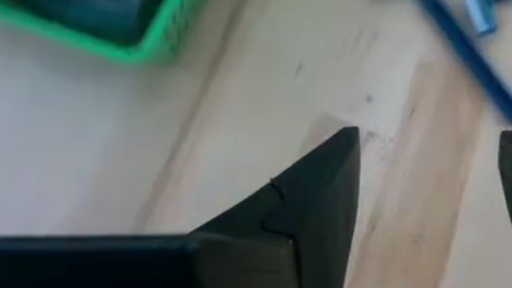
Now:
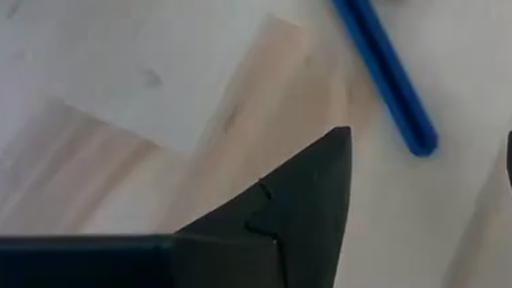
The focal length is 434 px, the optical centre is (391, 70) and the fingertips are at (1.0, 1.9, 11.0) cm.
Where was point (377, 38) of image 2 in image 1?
[481, 60]
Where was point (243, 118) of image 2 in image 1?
[417, 114]
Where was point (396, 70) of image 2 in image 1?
[495, 75]
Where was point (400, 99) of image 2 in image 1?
[500, 90]
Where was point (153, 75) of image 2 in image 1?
[367, 96]
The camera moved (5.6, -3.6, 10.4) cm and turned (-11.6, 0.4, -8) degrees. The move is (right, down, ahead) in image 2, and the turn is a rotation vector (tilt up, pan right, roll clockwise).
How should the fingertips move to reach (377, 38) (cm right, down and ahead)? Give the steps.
In image 1: (481, 60)
Lens distortion: small
Corrected for the turn = (481, 60) rotated by (11.6, -0.4, 8) degrees = (487, -16)
Parallax in x = 487 − 377 = 110 px
Pixels from centre = 487 − 391 = 96 px
Depth = (focal length × move right − pixels from centre × move ahead) / parallax = (434 × 5.6 − 96 × 10.4) / 110 = (2430.4 − 998.4) / 110 = 1432 / 110 = 13.0 cm
Right of the camera = (x − centre x) × depth / focal length = (377 − 391) × 13.0 / 434 = -0.4 cm
Down from the camera = (y − centre y) × depth / focal length = (38 − 70) × 13.0 / 434 = -1.0 cm
From the fingertips = (right, down, depth) − fingertips = (-0.4, -1.0, 13.0) − (1.0, 1.9, 11.0) = (-1.4, -2.9, 2.0) cm
Would closing now pinch that exact spot? no
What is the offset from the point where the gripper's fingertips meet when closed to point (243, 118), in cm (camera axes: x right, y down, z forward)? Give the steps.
In image 1: (417, 114)
Lens distortion: small
Corrected for the turn = (417, 114) rotated by (11.6, -0.4, 8) degrees = (414, 29)
Parallax in x = 414 − 243 = 171 px
Pixels from centre = 414 − 391 = 23 px
Depth = (focal length × move right − pixels from centre × move ahead) / parallax = (434 × 5.6 − 23 × 10.4) / 171 = (2430.4 − 239.2) / 171 = 2191.2 / 171 = 12.8 cm
Right of the camera = (x − centre x) × depth / focal length = (243 − 391) × 12.8 / 434 = -4.4 cm
Down from the camera = (y − centre y) × depth / focal length = (118 − 70) × 12.8 / 434 = 1.4 cm
From the fingertips = (right, down, depth) − fingertips = (-4.4, 1.4, 12.8) − (1.0, 1.9, 11.0) = (-5.4, -0.5, 1.8) cm
Would closing now pinch that exact spot? no
